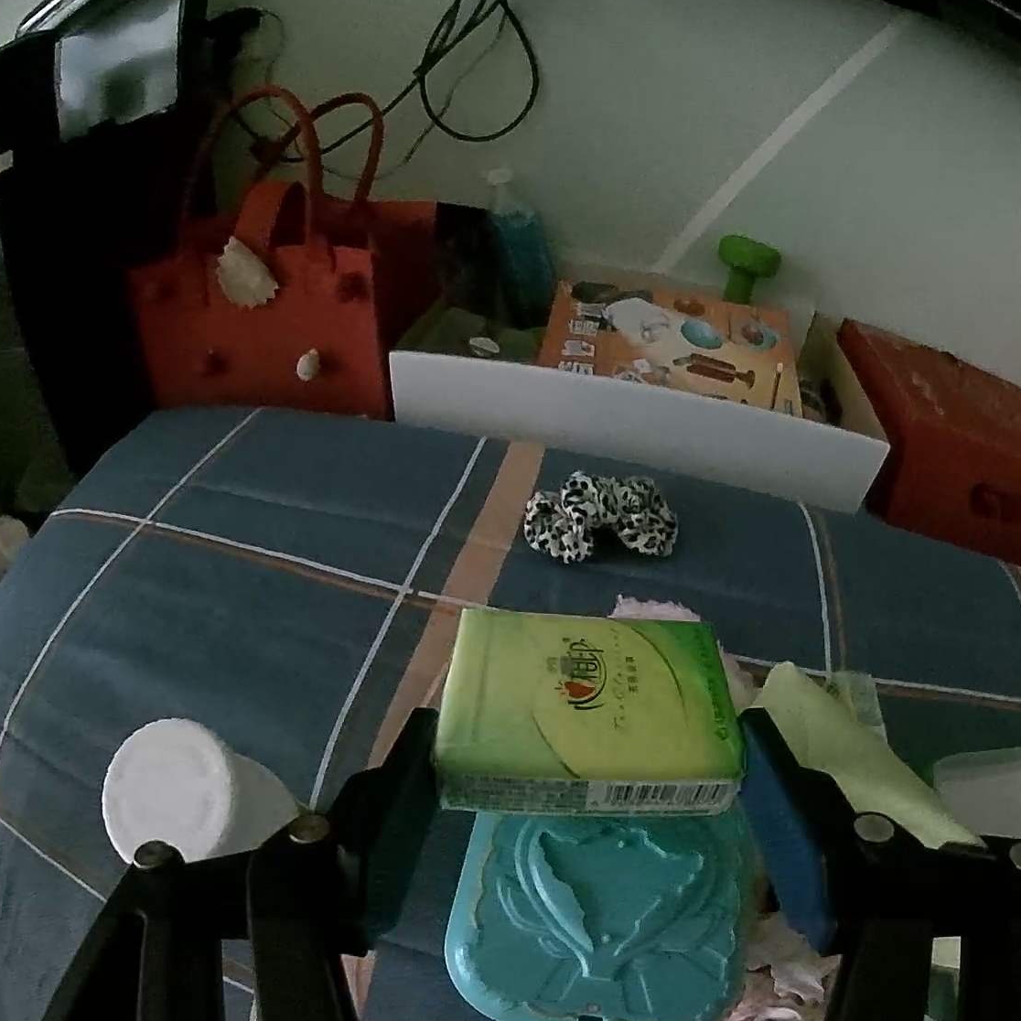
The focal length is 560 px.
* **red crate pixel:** (x=981, y=439)
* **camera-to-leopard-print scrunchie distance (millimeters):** 304
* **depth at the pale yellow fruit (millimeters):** Not in view
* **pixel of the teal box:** (x=597, y=933)
